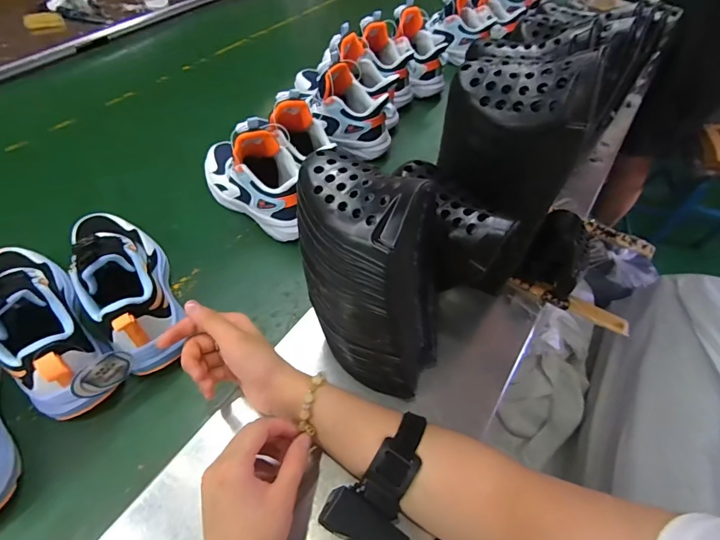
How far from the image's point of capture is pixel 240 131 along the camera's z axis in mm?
531

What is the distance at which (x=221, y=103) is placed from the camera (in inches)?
30.45

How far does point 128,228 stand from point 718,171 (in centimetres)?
139.0

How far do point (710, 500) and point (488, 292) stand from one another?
56.8 centimetres

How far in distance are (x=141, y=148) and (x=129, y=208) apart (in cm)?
14.1

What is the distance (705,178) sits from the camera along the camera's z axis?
111.8cm

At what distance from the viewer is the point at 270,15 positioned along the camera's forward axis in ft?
5.409

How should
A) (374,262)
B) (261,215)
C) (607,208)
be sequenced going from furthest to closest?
(607,208) → (261,215) → (374,262)

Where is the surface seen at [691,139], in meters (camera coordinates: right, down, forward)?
(0.889, -0.350, 1.039)

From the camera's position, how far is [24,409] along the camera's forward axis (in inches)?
17.08

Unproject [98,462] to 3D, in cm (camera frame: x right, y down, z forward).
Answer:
(-25.9, 19.1, 40.7)

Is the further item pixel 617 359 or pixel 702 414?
pixel 617 359

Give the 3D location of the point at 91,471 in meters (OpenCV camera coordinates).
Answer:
(-0.263, 0.197, 0.402)

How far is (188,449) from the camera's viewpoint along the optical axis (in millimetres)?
387

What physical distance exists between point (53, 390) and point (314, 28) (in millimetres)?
995

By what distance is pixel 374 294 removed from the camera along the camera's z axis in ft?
1.046

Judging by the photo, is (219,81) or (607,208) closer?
(219,81)

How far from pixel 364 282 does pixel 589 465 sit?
2.494 ft

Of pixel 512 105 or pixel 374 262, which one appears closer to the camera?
pixel 374 262

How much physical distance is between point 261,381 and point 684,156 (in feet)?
4.353

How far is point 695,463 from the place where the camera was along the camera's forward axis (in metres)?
0.674

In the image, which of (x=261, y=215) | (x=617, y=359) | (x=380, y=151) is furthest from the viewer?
(x=617, y=359)

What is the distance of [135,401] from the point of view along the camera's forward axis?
447mm
